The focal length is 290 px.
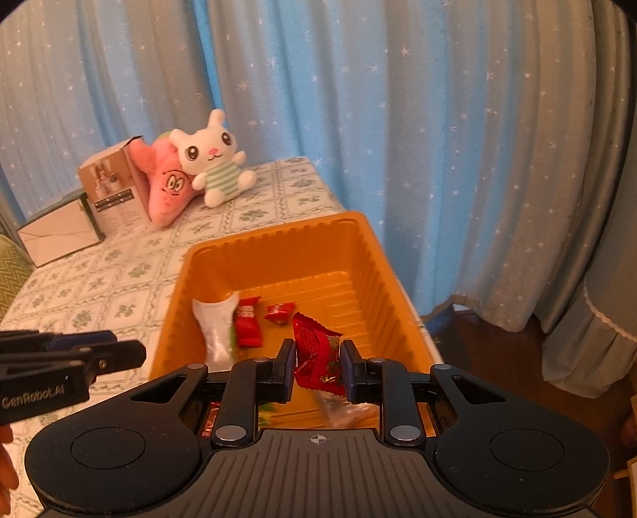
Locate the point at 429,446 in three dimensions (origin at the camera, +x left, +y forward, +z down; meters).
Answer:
(-0.024, 0.053, 0.036)

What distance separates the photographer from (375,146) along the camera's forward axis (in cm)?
74.7

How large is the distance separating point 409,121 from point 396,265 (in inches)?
19.11

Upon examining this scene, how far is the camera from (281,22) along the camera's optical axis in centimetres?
50.9

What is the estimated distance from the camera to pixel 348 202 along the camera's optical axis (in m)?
0.859

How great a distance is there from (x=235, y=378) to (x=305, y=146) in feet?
2.510

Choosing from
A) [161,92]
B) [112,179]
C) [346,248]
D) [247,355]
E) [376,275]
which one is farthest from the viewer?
[161,92]

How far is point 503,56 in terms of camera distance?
1.649 feet

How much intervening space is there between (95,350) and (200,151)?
18.54 inches

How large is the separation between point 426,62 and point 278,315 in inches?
25.97

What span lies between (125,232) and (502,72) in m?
1.015

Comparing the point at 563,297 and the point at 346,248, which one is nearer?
the point at 346,248

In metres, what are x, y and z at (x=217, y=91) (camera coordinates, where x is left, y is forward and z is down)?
(0.249, 0.612, -0.458)

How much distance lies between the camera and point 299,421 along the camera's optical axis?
0.228 metres

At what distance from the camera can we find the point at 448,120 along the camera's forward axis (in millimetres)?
654

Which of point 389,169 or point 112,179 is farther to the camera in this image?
point 389,169

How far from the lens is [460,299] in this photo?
1142mm

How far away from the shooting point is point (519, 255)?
33.98 inches

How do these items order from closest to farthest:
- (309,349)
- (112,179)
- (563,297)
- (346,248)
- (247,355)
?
(309,349) < (247,355) < (346,248) < (112,179) < (563,297)

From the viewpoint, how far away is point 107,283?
42.2 centimetres

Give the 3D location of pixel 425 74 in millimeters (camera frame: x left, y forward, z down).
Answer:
(-258, 558, -478)

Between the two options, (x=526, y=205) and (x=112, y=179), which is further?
(x=526, y=205)

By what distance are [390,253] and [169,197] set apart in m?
0.701
